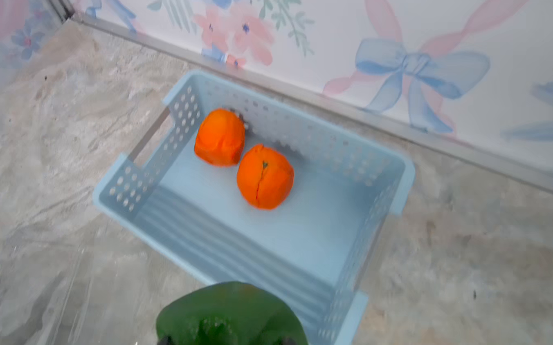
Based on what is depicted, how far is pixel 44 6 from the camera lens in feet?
1.746

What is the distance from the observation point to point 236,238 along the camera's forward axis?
0.347 meters

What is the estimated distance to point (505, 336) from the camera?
318 mm

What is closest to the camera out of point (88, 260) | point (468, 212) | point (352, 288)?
point (352, 288)

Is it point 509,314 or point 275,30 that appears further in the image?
point 275,30

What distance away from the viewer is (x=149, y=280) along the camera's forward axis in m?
0.320

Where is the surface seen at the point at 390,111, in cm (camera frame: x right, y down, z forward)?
(15.9, -8.0, 43.0)

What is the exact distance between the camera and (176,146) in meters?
0.375

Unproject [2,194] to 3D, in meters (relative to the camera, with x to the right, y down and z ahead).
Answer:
(-0.416, 0.031, 0.364)

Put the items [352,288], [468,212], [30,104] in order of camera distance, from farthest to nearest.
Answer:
[30,104] → [468,212] → [352,288]

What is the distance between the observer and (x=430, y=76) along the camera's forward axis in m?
0.372

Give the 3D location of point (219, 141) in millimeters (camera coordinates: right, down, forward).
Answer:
(-72, -35, 336)

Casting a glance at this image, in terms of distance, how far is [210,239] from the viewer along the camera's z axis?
344 mm

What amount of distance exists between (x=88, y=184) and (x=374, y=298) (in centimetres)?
41.1

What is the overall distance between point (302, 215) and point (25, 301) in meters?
0.370

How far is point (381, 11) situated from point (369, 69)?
70mm

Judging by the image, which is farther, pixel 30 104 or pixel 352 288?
pixel 30 104

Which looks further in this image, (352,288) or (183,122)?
(183,122)

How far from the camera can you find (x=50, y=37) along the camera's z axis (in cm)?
51.9

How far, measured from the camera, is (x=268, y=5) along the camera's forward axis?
14.95 inches

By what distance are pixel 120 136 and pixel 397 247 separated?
424 millimetres

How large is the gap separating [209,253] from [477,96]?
0.369 meters

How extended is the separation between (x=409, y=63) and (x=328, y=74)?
103 millimetres
